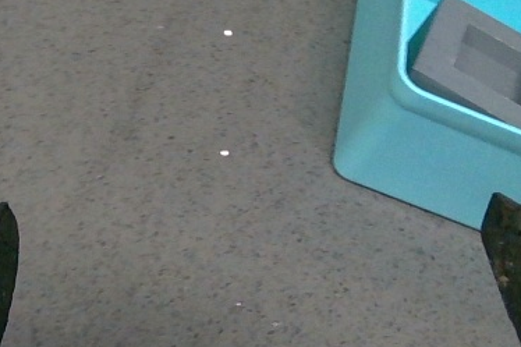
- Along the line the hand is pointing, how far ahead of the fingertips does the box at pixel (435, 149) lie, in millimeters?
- 177 millimeters
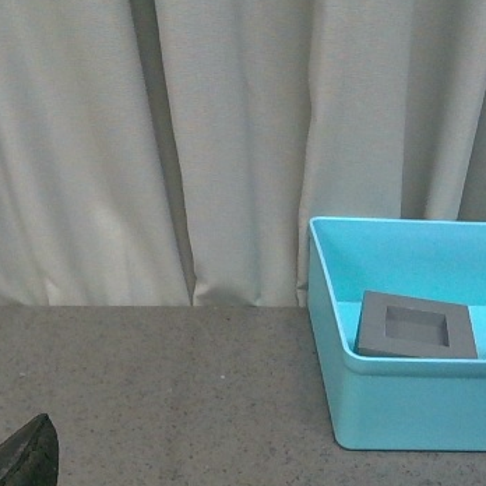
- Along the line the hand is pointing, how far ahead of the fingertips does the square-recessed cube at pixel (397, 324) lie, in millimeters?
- 331 millimeters
